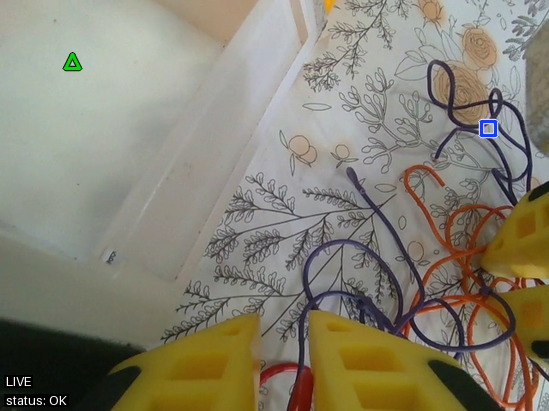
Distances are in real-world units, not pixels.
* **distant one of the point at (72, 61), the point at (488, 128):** The point at (488, 128).
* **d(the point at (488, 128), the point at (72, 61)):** 201 mm.
